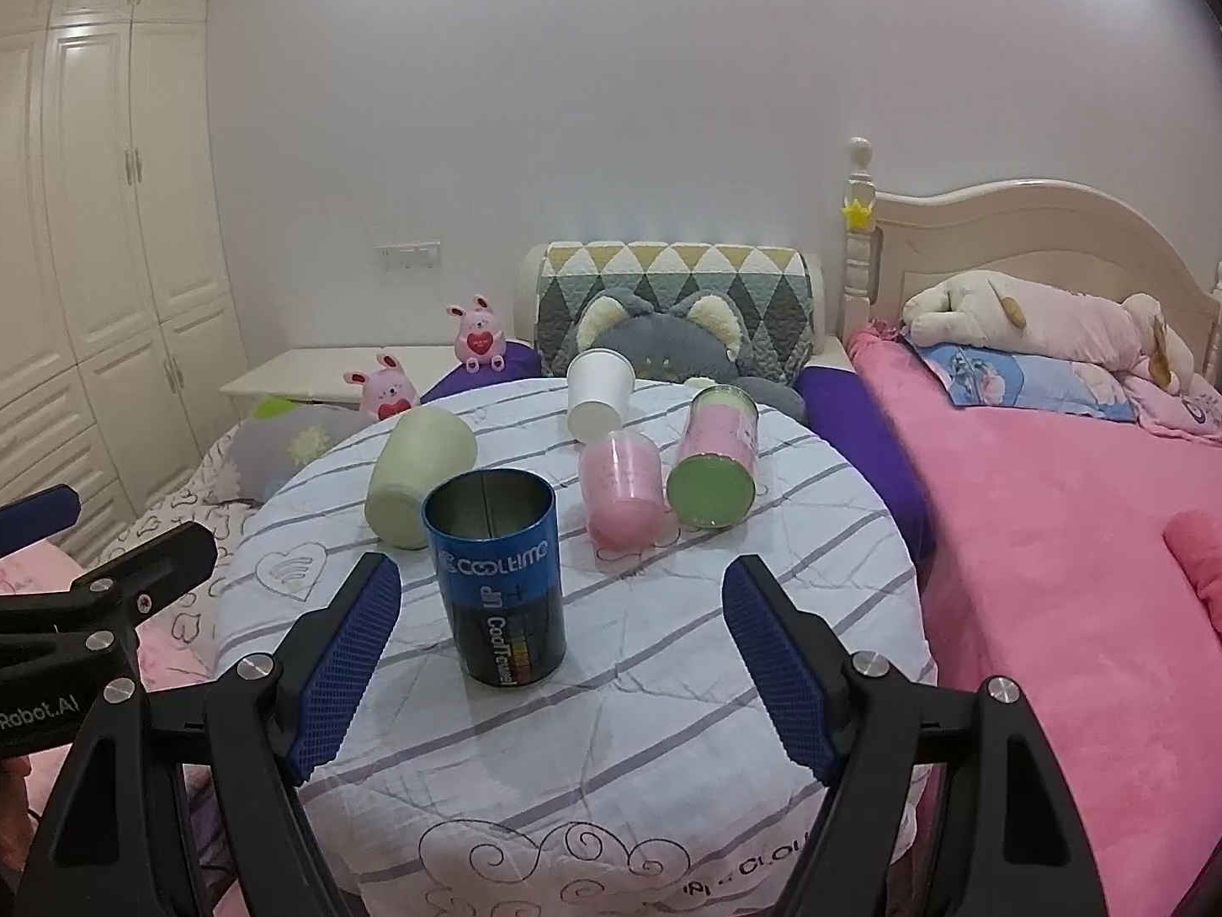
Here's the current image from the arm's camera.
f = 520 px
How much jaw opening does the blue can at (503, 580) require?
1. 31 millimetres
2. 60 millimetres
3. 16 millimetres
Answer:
2. 60 millimetres
